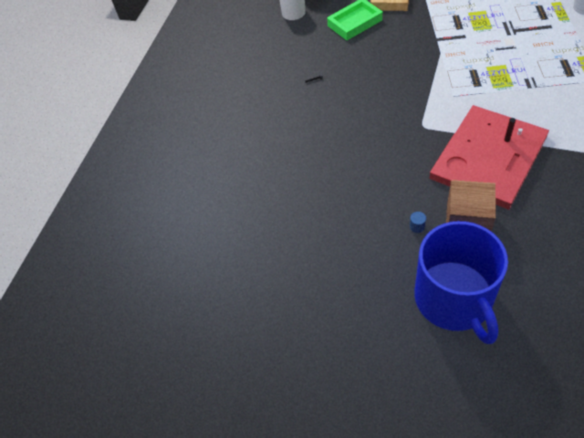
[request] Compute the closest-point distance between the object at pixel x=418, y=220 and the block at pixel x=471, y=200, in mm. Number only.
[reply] 26
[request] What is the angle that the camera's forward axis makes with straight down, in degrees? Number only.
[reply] 35
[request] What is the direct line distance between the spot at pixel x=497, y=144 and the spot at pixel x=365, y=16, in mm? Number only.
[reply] 344
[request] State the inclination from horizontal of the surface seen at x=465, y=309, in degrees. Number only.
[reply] 90
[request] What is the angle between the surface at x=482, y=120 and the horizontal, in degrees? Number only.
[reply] 0
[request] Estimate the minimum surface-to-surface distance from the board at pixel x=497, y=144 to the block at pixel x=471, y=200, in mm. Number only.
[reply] 9
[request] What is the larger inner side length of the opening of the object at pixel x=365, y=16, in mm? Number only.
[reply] 63
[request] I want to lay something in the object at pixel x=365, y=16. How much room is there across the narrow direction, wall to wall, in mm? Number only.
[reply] 39
